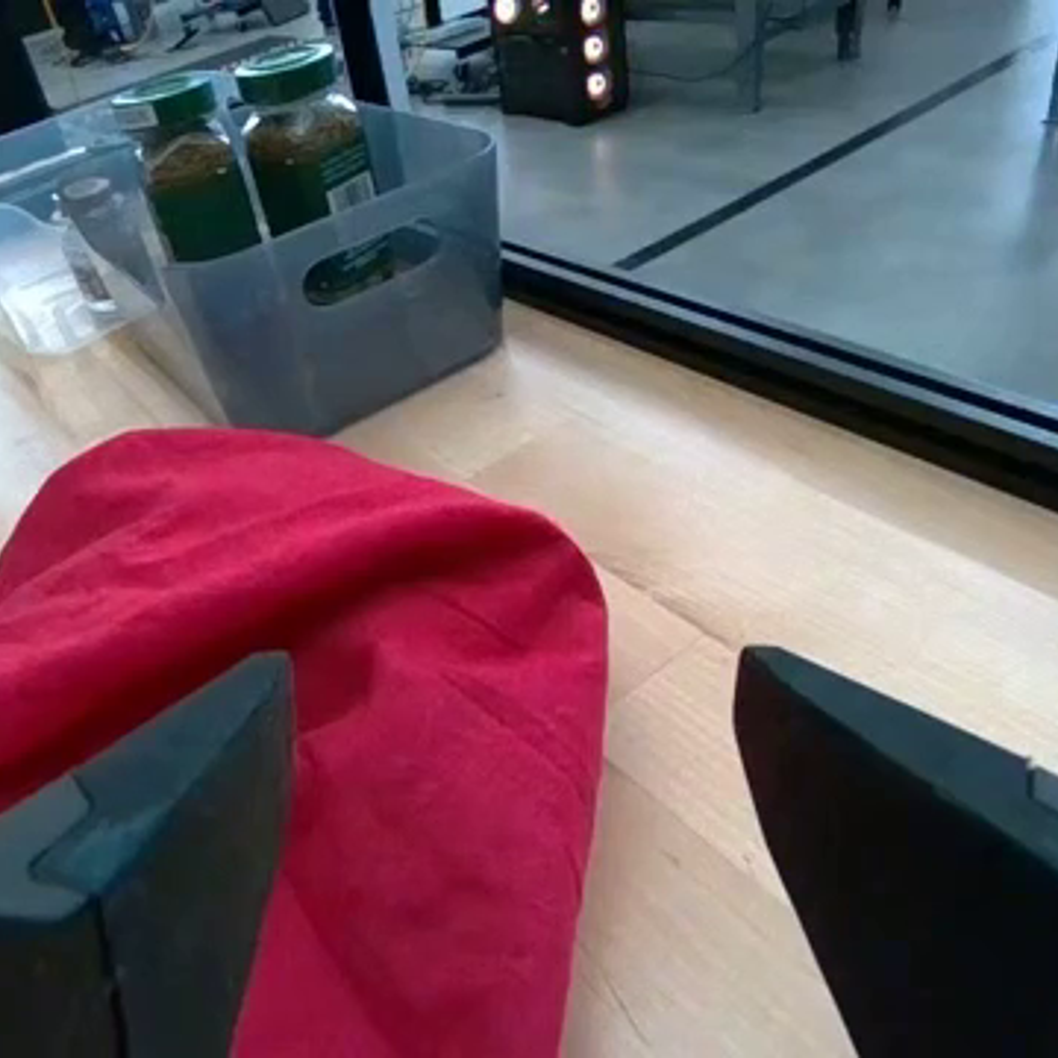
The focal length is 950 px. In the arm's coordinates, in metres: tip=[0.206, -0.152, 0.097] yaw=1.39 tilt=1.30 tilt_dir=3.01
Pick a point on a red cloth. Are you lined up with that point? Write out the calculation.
Red cloth: pixel (321, 648)
Going straight down, the gripper lands: below the image
Gap right in the image ≈ -0.050 m
Gap up in the image ≈ 0.082 m
Image right, in the arm's axes = (cos(yaw), sin(yaw)) = (cos(1.39), sin(1.39)) = (0.180, 0.984)
Image up, in the arm's axes = (-sin(yaw), cos(yaw)) = (-0.984, 0.180)
Move = gap right × image right + gap up × image up = -0.050 × (0.180, 0.984) + 0.082 × (-0.984, 0.180) = (-0.090, -0.034) m
New position = tip + move = (0.206, -0.152) + (-0.090, -0.034) = (0.116, -0.186) m
Length of the move = √((-0.090)² + (-0.034)²) = 0.096 m
Lined up (within 0.02 m)? 0.096 ≥ 0.02, so no
